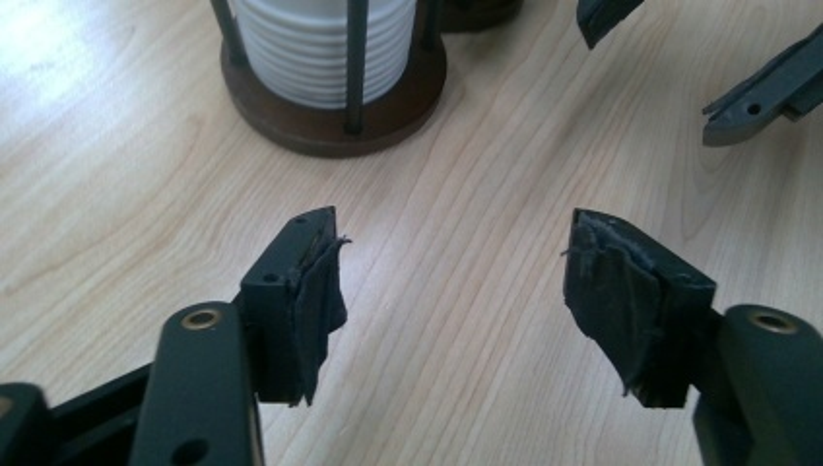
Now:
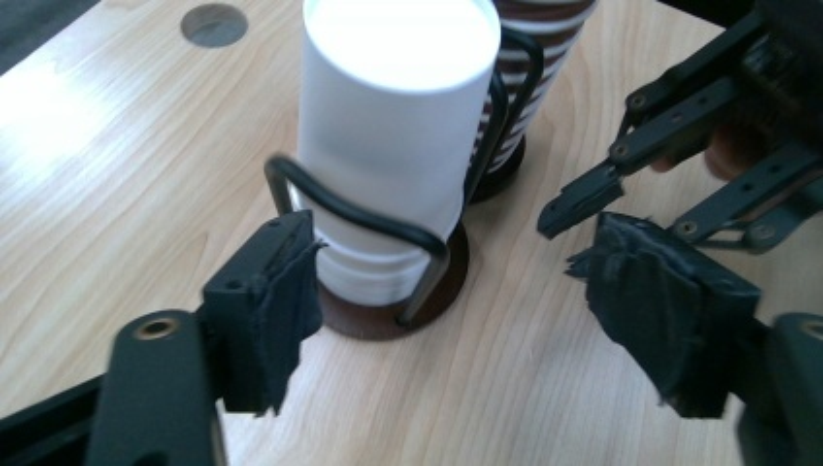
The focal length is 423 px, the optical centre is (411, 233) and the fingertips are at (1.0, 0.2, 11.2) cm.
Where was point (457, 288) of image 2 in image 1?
[426, 107]
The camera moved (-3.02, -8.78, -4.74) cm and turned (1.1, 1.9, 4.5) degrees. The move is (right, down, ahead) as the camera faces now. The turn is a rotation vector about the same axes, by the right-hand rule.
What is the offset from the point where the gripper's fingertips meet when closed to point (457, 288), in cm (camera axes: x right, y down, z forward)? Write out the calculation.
Same point in image 1: (426, 107)
Lens distortion: small
Corrected for the turn = (426, 107) rotated by (-1.1, -1.9, -4.5) degrees = (402, 116)
Disparity in y = 116 - 288 = -172 px
Pixels from centre = 116 - 233 = -117 px
Depth = (focal length × move down - pixels from centre × move ahead) / disparity = (423 × (-8.78) - (-117) × (-4.74)) / (-172) = (-3713.94 - 554.58) / (-172) = -4268.52 / (-172) = 24.8 cm
Right of the camera = (x - centre x) × depth / focal length = (457 - 411) × 24.8 / 423 = 2.7 cm
Down from the camera = (y - centre y) × depth / focal length = (288 - 233) × 24.8 / 423 = 3.2 cm
Offset = (right, down, depth) - fingertips = (2.7, 3.2, 24.8) - (1.0, 0.2, 11.2) = (1.7, 3.0, 13.6) cm
Between the fingers? no
